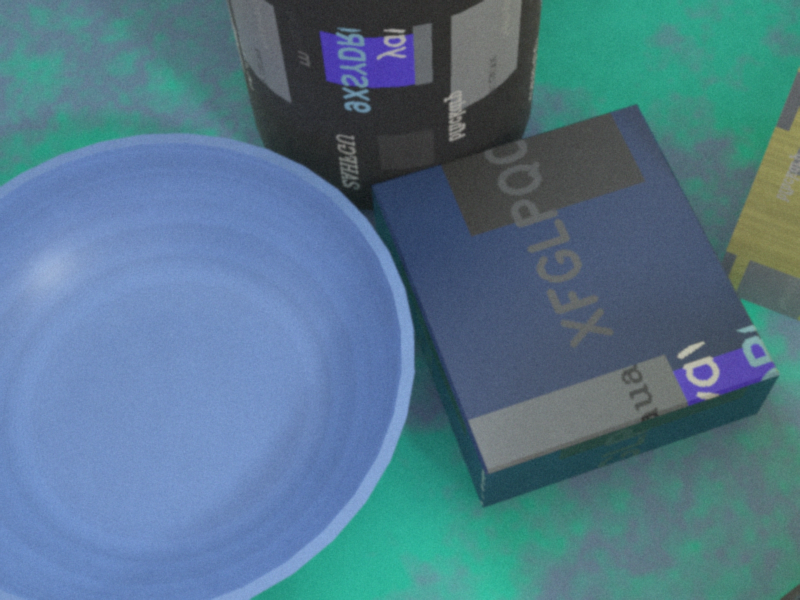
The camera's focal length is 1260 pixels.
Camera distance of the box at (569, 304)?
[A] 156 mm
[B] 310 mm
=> B
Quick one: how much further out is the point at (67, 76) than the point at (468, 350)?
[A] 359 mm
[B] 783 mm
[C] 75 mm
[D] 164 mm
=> C
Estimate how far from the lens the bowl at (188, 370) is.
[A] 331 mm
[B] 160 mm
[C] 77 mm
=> A
